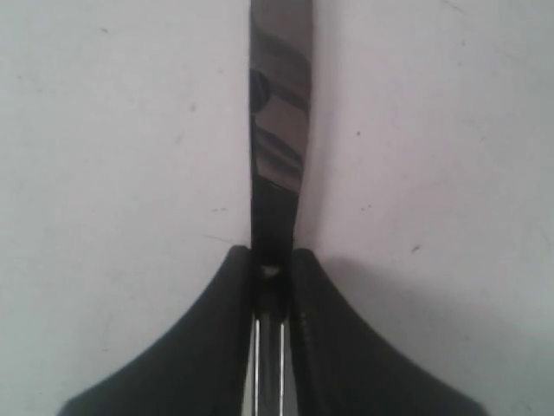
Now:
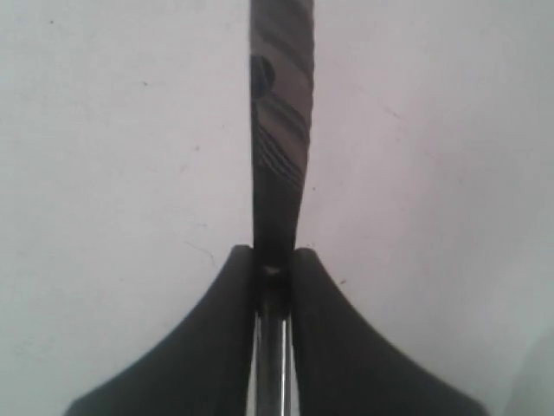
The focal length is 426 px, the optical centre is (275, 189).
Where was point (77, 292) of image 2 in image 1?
[23, 302]
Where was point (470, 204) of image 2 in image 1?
out of view
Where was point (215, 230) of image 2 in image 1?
[193, 175]
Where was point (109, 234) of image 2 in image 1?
[43, 214]
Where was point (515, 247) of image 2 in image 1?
out of view
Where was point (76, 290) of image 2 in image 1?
[21, 300]
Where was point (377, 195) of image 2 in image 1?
[422, 72]
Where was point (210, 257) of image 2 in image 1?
[197, 216]
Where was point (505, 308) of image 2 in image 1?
out of view
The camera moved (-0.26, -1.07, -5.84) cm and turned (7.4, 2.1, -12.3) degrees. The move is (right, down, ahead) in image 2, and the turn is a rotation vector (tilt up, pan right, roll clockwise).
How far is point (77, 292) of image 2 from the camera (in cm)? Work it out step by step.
Match in image 1: (23, 302)
Lens distortion: small
With the camera's turn undone = (23, 302) rotated by (-7.4, -2.1, 12.3) degrees = (-34, 304)
Shift in x = -34 - 77 = -111 px
Pixels from centre = -34 - 275 = -309 px
Depth = (focal length * move right - pixels from centre * move ahead) / shift = (426 * (-0.26) - (-309) * (-5.84)) / (-111) = (-110.76 - 1804.56) / (-111) = -1915.32 / (-111) = 17.3 cm
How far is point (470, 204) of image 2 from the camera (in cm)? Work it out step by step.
Match in image 1: out of view, so can't triangulate
Estimated depth ~ 19.1 cm
